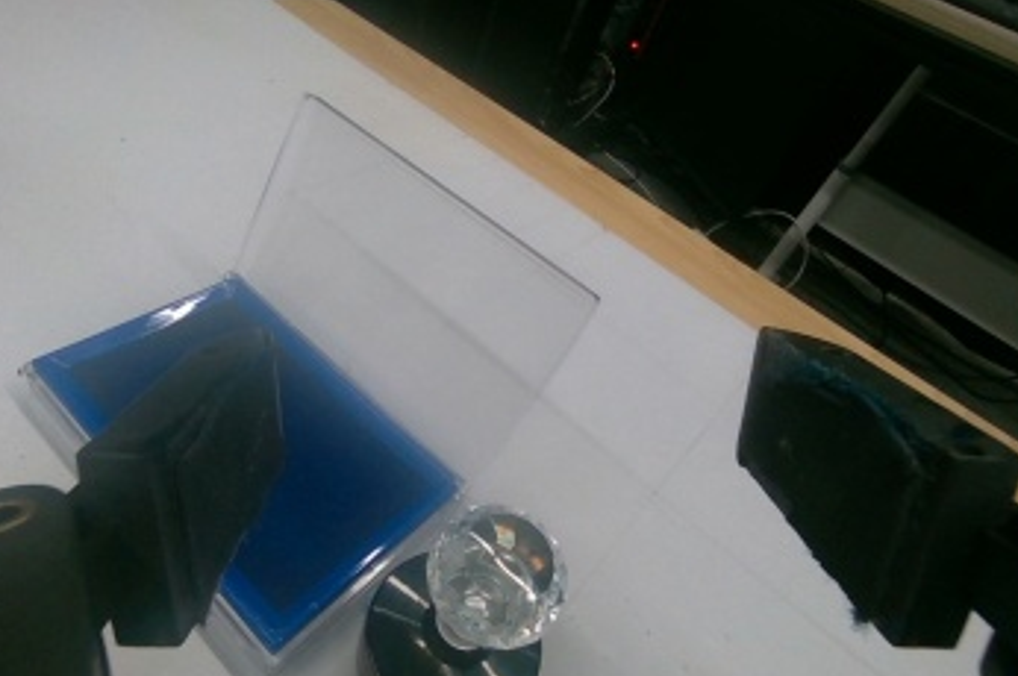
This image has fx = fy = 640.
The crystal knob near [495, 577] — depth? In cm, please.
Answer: Around 14.7 cm.
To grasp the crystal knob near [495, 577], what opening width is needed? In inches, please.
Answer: Around 1.3 in.
